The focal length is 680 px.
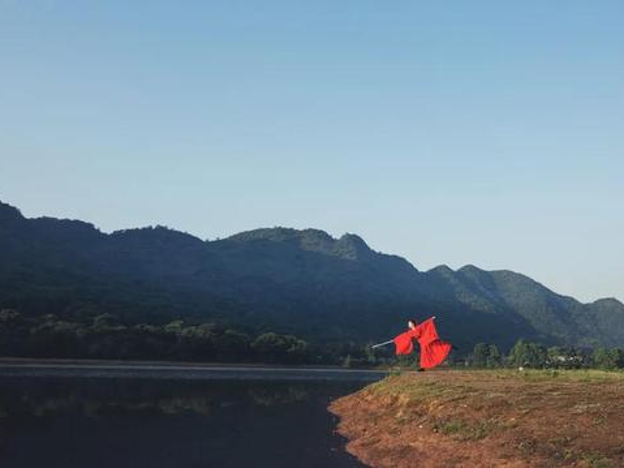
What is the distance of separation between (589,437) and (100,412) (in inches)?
1577

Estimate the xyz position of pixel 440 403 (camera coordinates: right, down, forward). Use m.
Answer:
(8.18, 10.76, 43.45)

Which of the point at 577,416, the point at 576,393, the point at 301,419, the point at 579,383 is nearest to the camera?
the point at 577,416

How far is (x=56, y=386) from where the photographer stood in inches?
3100

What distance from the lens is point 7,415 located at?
4976cm

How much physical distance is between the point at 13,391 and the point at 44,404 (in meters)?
12.2

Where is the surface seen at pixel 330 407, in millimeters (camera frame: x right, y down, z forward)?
(1918, 18413, 72195)

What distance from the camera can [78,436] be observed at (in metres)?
42.0

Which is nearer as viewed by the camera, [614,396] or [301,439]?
[614,396]

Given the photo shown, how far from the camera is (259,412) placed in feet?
206

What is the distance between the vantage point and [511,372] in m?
72.1

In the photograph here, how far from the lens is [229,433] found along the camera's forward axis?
4659 cm

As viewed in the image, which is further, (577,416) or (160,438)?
(160,438)

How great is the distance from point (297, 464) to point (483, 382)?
2324 centimetres

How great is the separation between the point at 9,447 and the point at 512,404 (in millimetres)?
27422

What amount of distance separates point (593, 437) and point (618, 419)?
3.58 metres

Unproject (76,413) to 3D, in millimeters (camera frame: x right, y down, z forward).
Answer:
(-18895, 14407, 53637)

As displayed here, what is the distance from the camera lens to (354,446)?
141 ft

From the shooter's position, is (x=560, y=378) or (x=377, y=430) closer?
(x=377, y=430)

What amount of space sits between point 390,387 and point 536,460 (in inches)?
1353

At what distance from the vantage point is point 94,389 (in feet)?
258

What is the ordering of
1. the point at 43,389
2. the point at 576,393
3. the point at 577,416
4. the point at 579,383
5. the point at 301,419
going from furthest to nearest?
the point at 43,389 → the point at 301,419 → the point at 579,383 → the point at 576,393 → the point at 577,416

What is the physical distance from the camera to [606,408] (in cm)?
3359
